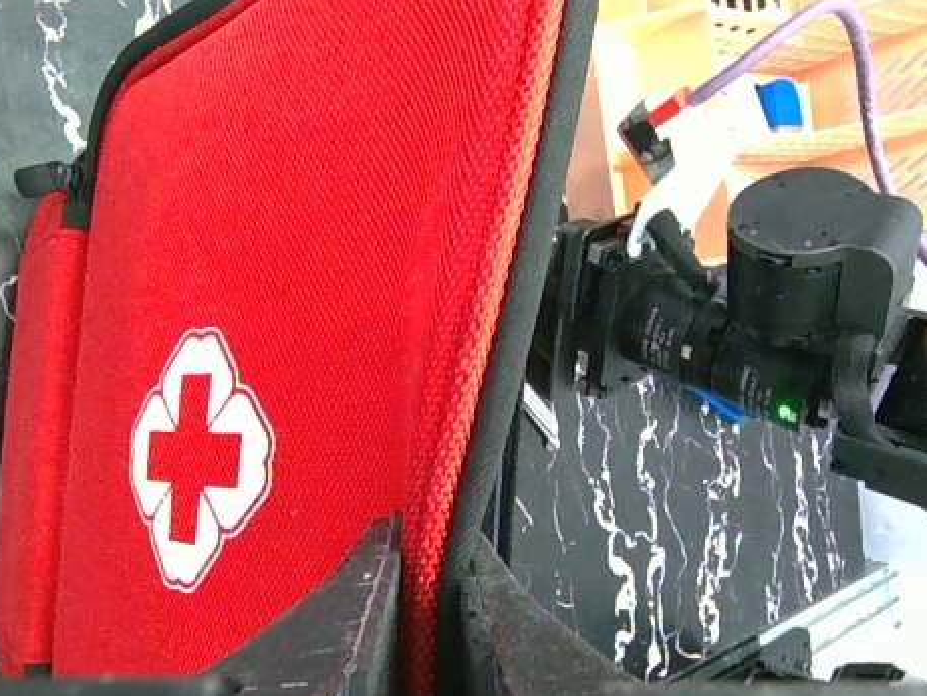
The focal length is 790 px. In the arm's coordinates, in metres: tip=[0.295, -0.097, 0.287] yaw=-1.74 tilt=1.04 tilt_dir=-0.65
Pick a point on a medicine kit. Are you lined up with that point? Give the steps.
Medicine kit: pixel (315, 251)
Going straight down, the gripper lands at: (70, 475)
Offset right in the image ~ -0.008 m (measured in the arm's xy plane; from this camera angle, the point appears right of the landing spot)
Offset up in the image ~ 0.058 m
Image right, in the arm's axes = (cos(yaw), sin(yaw)) = (cos(-1.74), sin(-1.74)) = (-0.168, -0.986)
Image up, in the arm's axes = (-sin(yaw), cos(yaw)) = (0.986, -0.168)
Move = offset right * image right + offset up * image up = -0.008 * (-0.168, -0.986) + 0.058 * (0.986, -0.168) = (0.059, -0.002) m
Target = tip + move = (0.295, -0.097) + (0.059, -0.002) = (0.354, -0.099) m
Length of the move = sqrt(0.059**2 + (-0.002)**2) = 0.059 m
Lined up (within 0.02 m)? 0.059 >= 0.02, so no
